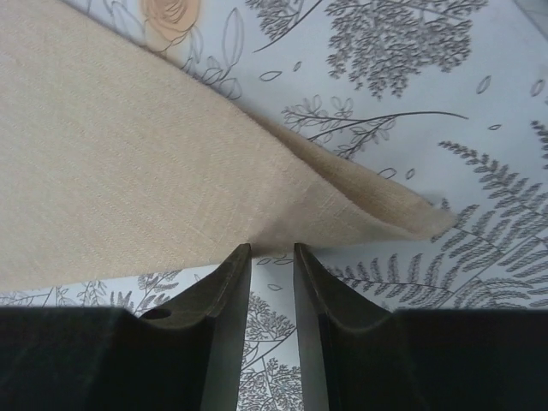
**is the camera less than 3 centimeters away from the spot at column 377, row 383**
No

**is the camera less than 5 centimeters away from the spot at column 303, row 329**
No

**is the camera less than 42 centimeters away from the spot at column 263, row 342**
Yes

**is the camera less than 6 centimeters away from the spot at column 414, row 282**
No

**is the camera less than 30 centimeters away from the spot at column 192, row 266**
Yes

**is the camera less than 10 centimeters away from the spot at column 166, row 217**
No

